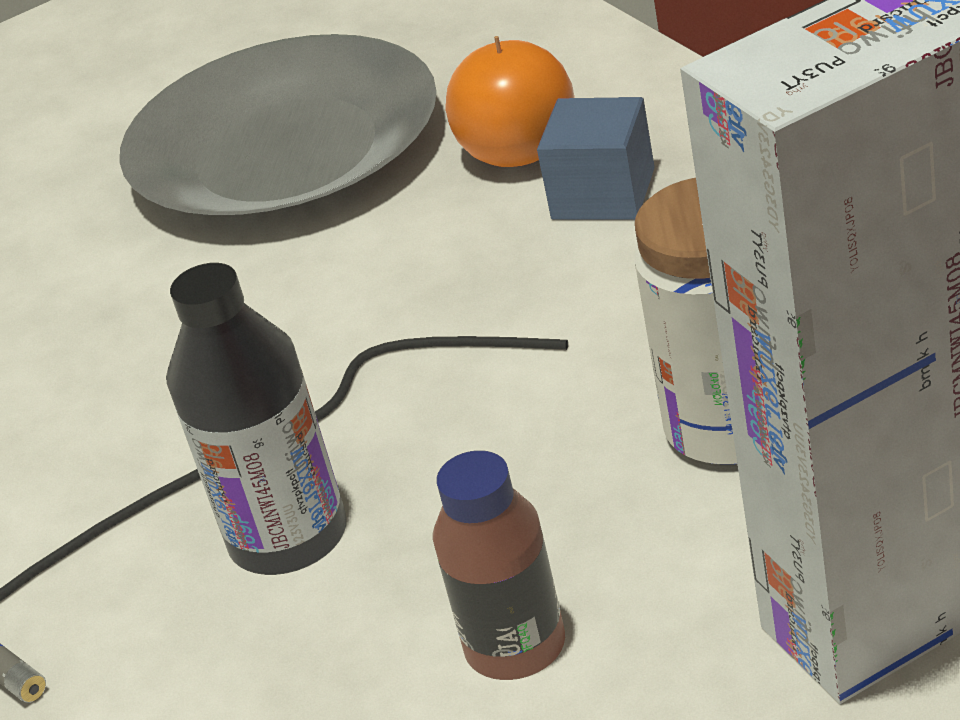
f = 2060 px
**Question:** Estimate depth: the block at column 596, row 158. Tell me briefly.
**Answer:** It's about 111.6 cm away.

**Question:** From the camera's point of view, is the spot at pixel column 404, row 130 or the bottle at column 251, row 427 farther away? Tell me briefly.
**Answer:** The spot at pixel column 404, row 130, it's more distant.

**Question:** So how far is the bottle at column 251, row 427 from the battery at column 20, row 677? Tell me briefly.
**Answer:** It's about 15.5 cm.

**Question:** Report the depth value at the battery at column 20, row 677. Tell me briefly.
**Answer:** That's 92.7 cm.

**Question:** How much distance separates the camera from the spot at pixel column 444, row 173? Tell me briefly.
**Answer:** Estimated at 121.0 cm.

